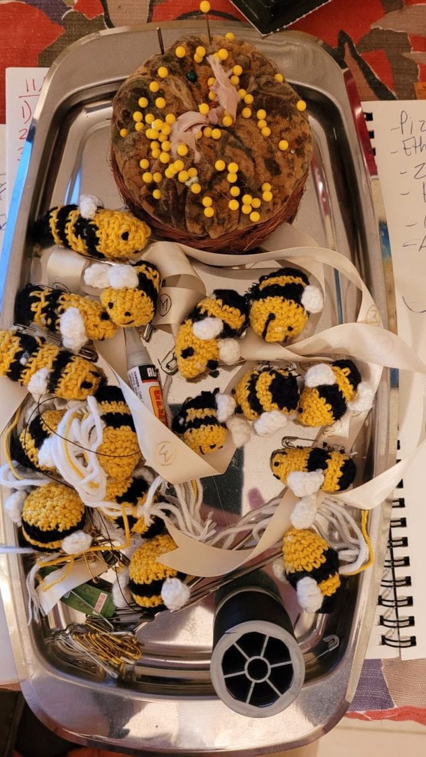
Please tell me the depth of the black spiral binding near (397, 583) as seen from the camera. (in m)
approx. 0.409 m
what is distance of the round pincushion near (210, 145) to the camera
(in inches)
approx. 12.4 in
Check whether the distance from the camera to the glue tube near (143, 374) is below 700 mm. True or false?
true
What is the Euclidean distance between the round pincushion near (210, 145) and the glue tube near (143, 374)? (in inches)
approx. 4.3 in
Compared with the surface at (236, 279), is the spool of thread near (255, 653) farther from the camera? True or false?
false
